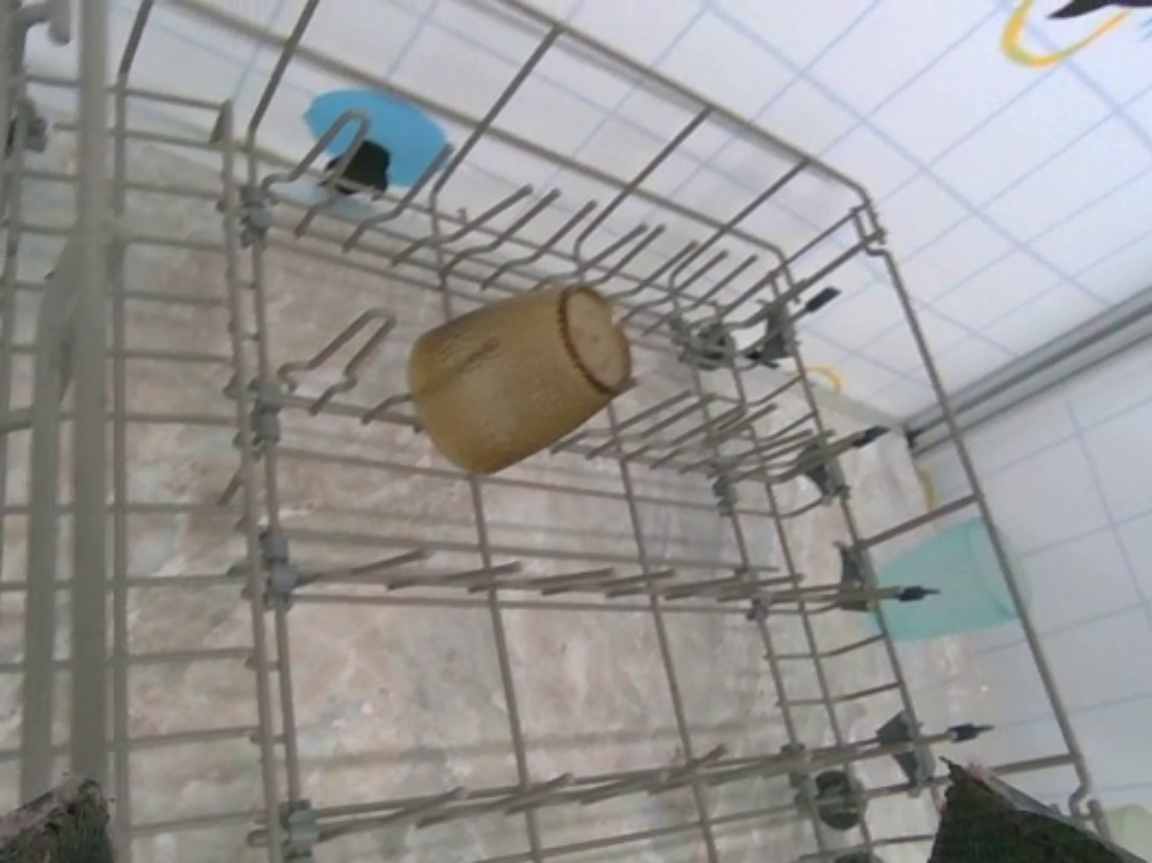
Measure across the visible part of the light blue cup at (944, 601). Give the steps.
Physical size ≈ 6.9 cm
Opposite edges: (923, 543), (957, 633)
Apparent size = √((957 - 923)² + (633 - 543)²) = 96 px
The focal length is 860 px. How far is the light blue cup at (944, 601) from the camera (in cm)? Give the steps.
Depth = focal length × physical size / apparent size = 860 × 6.9 / 96 = 61.8 cm
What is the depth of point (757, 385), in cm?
71.3
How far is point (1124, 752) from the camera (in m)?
0.70
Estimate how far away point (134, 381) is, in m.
0.39
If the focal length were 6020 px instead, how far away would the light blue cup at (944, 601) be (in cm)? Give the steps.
Depth = focal length × physical size / apparent size = 6020 × 6.9 / 96 = 432.7 cm
